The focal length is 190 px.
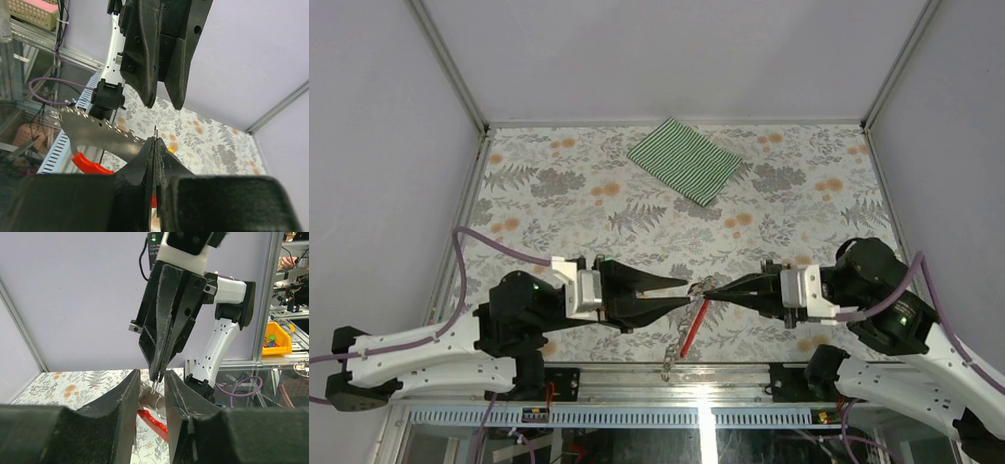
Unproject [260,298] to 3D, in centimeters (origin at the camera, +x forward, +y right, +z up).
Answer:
(67.0, 37.9, 18.8)

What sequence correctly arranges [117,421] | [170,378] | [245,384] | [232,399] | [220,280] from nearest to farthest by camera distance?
1. [117,421]
2. [170,378]
3. [220,280]
4. [232,399]
5. [245,384]

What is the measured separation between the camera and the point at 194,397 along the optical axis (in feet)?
0.290

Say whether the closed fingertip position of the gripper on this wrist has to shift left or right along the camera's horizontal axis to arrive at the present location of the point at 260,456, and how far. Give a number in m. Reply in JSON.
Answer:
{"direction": "right", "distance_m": 0.020}

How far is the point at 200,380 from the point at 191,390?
0.417 meters

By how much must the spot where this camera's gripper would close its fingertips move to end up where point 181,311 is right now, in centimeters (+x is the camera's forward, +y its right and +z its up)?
(5.2, 3.1, 6.0)

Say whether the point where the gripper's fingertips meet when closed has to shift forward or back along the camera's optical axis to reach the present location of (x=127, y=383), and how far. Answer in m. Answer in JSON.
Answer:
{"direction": "back", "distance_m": 0.040}

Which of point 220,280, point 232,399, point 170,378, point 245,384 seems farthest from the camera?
point 245,384

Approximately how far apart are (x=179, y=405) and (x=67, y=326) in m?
0.872

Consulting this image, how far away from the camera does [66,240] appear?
25.86 inches

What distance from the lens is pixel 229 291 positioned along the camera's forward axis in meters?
0.439

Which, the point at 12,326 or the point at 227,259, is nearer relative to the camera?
the point at 227,259

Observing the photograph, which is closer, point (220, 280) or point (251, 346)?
point (220, 280)

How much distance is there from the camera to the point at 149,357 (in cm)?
21.6

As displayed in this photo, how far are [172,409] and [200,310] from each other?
0.700 metres

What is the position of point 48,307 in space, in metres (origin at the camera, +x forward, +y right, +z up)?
(0.802, -0.465, 0.185)

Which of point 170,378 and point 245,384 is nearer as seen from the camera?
point 170,378

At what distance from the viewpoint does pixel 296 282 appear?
106.1 cm

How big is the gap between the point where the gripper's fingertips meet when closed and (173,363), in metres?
0.741

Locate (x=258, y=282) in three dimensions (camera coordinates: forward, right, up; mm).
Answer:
(652, 359, 239)

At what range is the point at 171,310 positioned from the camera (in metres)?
0.200

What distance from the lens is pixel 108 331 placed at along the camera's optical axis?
2.725ft

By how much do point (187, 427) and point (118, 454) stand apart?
0.035 metres

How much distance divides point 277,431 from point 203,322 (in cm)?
76.8

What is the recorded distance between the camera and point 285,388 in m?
0.642

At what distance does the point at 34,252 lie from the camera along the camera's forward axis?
690mm

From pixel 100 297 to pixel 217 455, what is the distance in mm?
789
